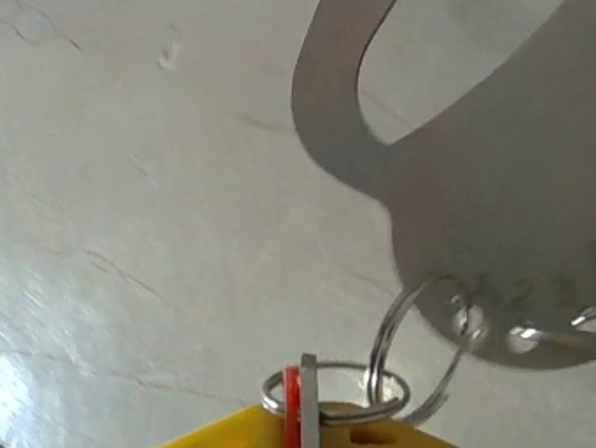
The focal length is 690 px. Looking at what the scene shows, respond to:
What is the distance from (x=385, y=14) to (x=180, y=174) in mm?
76

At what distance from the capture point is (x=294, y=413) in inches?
3.26

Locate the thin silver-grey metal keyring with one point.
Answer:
[563,202]

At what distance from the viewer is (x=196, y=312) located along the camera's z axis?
20.6 cm

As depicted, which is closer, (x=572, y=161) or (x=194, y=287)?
(x=572, y=161)

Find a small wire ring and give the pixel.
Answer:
(336, 377)

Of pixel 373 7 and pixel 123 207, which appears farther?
pixel 123 207

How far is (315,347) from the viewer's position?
187mm

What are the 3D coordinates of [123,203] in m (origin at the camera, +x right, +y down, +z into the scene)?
(-0.055, -0.006, 0.215)

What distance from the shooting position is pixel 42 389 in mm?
246

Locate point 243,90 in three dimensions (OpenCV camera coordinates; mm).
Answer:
(-15, -37, 187)

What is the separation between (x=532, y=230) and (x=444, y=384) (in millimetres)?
44

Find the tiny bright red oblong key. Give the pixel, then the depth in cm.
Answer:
(294, 438), 7.9 cm

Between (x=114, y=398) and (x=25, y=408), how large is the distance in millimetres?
47

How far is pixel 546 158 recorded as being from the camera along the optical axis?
14.8cm

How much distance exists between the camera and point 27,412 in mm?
253

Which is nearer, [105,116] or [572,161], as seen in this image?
[572,161]

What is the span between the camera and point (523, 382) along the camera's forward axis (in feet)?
0.523

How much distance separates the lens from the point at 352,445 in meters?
0.080

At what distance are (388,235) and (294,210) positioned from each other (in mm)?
28
